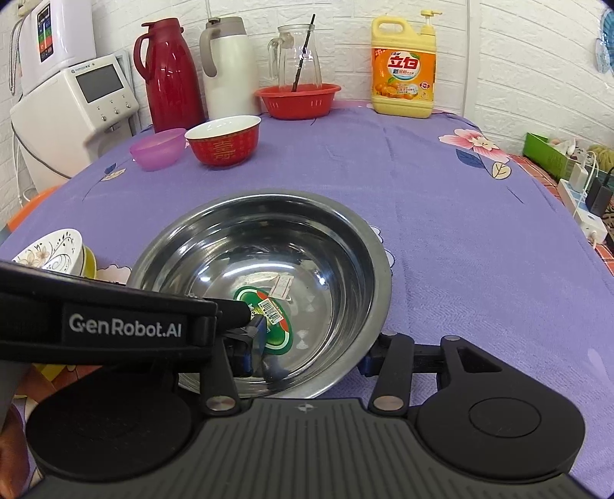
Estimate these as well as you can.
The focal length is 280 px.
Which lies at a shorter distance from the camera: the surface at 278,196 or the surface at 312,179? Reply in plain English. Looks like the surface at 278,196.
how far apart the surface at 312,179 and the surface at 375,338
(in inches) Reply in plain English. That's roughly 9.8 inches.
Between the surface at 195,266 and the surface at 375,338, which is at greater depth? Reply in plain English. The surface at 195,266 is the farther one.
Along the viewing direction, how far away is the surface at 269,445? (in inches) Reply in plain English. 1.7 inches.
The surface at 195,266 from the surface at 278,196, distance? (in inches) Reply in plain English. Close to 2.6 inches.
